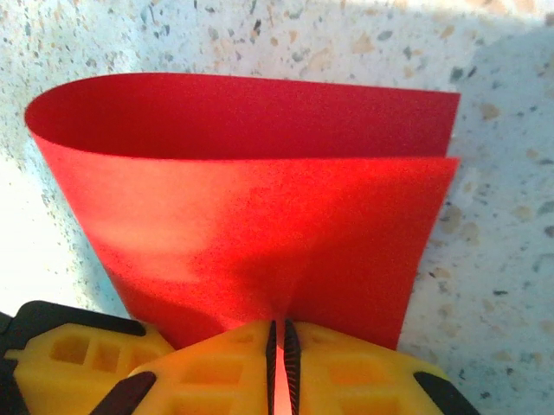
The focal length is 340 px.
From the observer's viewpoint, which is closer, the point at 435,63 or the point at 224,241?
the point at 435,63

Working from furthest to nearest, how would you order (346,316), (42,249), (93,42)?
(42,249), (93,42), (346,316)

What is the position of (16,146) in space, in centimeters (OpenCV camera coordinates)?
(-12.9, -3.2, 16.4)

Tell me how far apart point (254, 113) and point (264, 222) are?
2.5 cm

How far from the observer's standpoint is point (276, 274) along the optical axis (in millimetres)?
85

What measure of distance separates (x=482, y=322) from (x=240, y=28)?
82 mm

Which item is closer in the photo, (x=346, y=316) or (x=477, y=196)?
(x=477, y=196)

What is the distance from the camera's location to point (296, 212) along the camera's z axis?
7.5cm

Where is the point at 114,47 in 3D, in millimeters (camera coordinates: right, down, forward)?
(-51, -52, 106)

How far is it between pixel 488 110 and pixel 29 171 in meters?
0.188

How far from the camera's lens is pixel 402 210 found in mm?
66

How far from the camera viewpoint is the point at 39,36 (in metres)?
0.129

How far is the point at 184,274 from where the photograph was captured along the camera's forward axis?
0.322ft

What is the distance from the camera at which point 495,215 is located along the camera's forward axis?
0.059 m

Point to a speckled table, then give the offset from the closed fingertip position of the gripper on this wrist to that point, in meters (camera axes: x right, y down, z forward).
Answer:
(506, 259), offset (0.040, -0.026, -0.033)

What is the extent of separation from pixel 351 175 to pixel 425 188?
14 mm

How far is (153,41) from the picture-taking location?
0.314 feet

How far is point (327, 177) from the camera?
69mm
